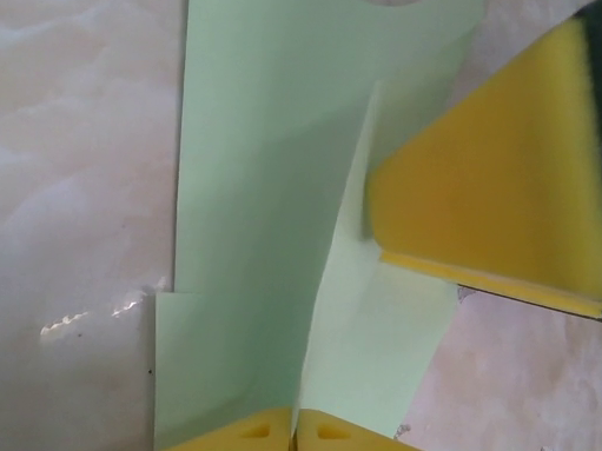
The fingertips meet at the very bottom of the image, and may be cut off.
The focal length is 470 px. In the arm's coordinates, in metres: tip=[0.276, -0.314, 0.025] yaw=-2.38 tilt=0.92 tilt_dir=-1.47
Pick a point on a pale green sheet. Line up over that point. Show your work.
Pale green sheet: at (288, 52)
Going straight down, the gripper lands at: (266, 426)
Gap right in the picture ≈ 0.003 m
Gap up in the picture ≈ 0.095 m
Picture right, in the arm's axes = (cos(yaw), sin(yaw)) = (cos(-2.38), sin(-2.38)) = (-0.724, -0.690)
Picture up, in the arm's axes = (-sin(yaw), cos(yaw)) = (0.690, -0.724)
Move = gap right * picture right + gap up * picture up = 0.003 * (-0.724, -0.690) + 0.095 * (0.690, -0.724) = (0.063, -0.071) m
Target = tip + move = (0.276, -0.314) + (0.063, -0.071) = (0.339, -0.385) m
Distance to move = sqrt(0.063^2 + (-0.071)^2) = 0.095 m
Already lined up (within 0.02 m)? 0.095 >= 0.02, so no
